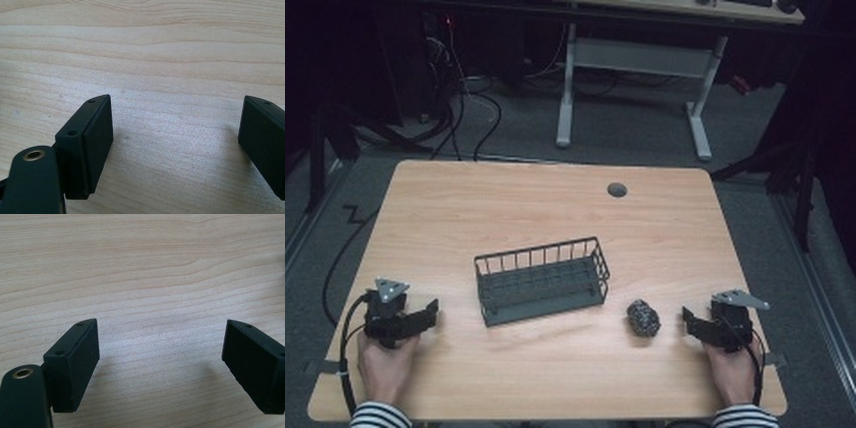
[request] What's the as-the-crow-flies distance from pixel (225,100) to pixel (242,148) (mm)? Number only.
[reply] 28
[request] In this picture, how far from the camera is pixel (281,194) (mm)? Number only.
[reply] 69
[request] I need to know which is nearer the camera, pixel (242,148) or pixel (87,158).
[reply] pixel (87,158)
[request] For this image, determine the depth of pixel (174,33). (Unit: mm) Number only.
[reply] 142
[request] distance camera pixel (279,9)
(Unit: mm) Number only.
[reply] 150
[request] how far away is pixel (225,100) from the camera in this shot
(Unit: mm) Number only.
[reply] 117
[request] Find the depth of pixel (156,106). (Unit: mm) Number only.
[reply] 117
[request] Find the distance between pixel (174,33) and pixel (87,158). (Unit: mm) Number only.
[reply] 103
